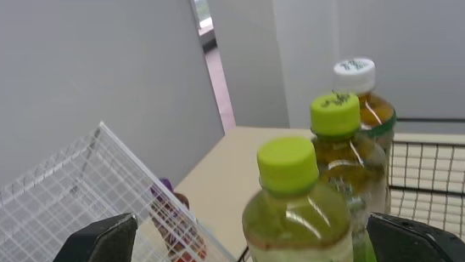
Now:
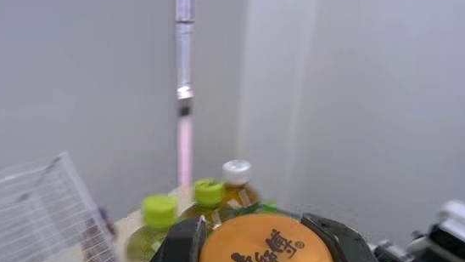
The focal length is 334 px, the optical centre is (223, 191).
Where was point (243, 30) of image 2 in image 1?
out of view
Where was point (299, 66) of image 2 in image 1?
out of view
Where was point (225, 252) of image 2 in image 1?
moved
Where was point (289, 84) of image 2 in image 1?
out of view
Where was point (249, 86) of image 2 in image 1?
out of view
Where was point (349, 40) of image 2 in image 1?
out of view
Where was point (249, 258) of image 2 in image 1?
moved
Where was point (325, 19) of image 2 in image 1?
out of view
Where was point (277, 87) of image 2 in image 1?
out of view
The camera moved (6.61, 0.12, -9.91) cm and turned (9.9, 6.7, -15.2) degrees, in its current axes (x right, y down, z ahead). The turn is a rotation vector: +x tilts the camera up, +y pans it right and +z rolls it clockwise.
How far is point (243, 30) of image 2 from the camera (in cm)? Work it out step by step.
Same point in image 1: out of view, so can't triangulate
Depth: about 86.0 cm
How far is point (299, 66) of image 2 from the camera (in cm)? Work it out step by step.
Same point in image 1: out of view, so can't triangulate
Depth: about 90.9 cm
